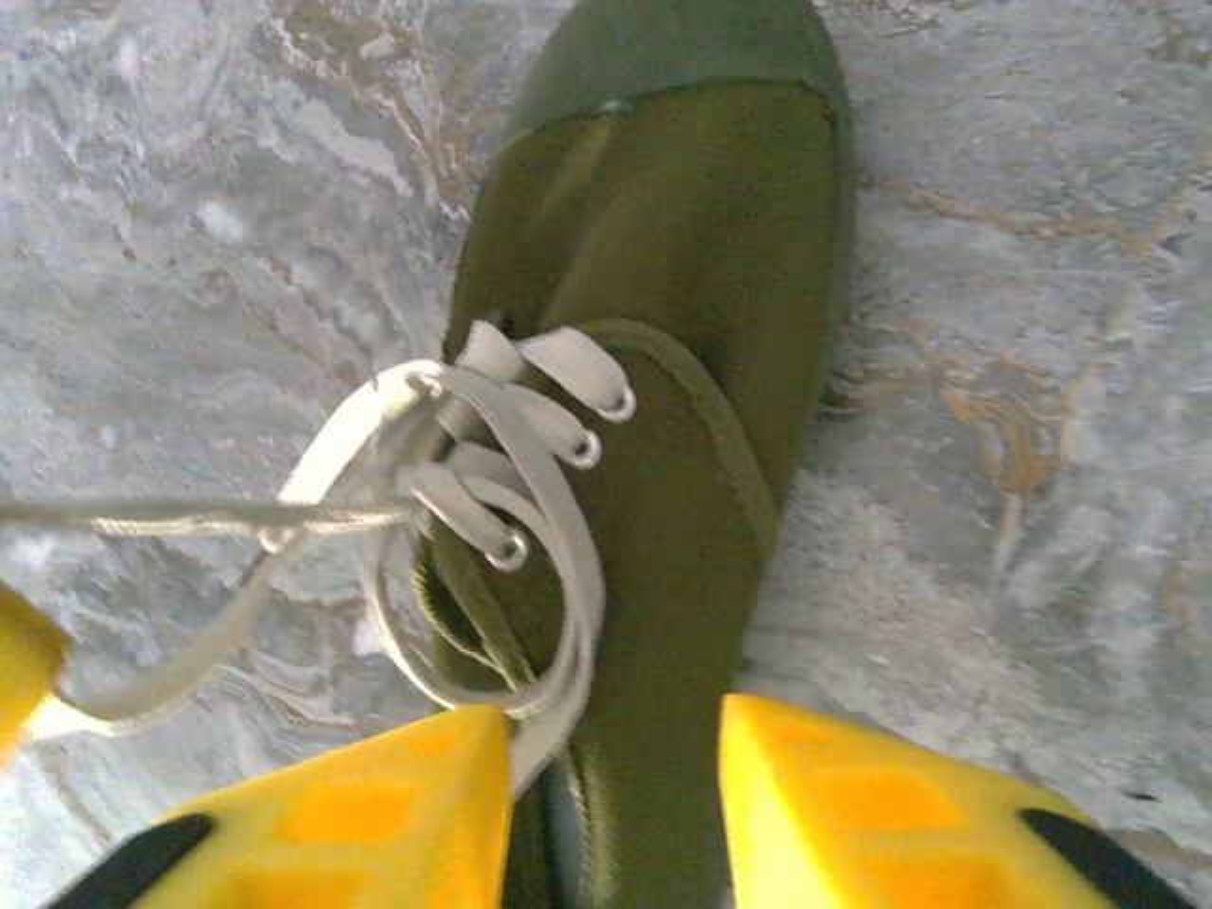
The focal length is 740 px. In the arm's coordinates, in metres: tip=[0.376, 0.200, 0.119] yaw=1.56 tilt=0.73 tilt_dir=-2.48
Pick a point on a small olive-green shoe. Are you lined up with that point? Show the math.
Small olive-green shoe: pixel (667, 207)
Spot straight below the gripper: (815, 633)
Offset right in the image ≈ -0.014 m
Offset up in the image ≈ 0.093 m
Image right, in the arm's axes = (cos(yaw), sin(yaw)) = (cos(1.56), sin(1.56)) = (0.011, 1.000)
Image up, in the arm's axes = (-sin(yaw), cos(yaw)) = (-1.000, 0.011)
Move = offset right * image right + offset up * image up = -0.014 * (0.011, 1.000) + 0.093 * (-1.000, 0.011) = (-0.093, -0.013) m
Target = tip + move = (0.376, 0.200) + (-0.093, -0.013) = (0.283, 0.187) m
Length of the move = sqrt((-0.093)^2 + (-0.013)^2) = 0.094 m
Lined up (within 0.02 m)? 0.094 >= 0.02, so no
